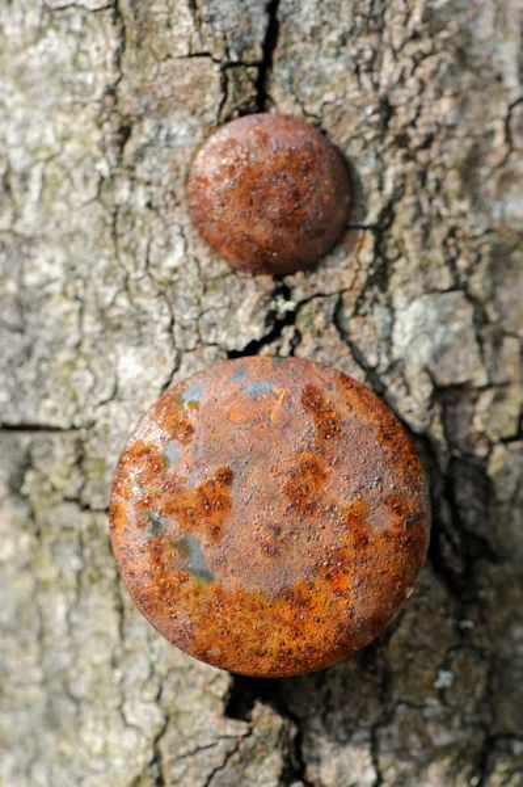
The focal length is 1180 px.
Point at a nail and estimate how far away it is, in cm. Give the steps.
Location: (270, 514)
Edges: (152, 407), (386, 625)
Apparent span = √((386 − 152)² + (625 − 407)²) = 320 px
True span ≈ 2.2 cm
Depth = focal length × true span ÷ apparent span = 1180 × 2.2 ÷ 320 = 8.1 cm
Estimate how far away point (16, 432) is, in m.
0.095
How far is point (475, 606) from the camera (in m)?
0.094
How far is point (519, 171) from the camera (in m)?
0.093
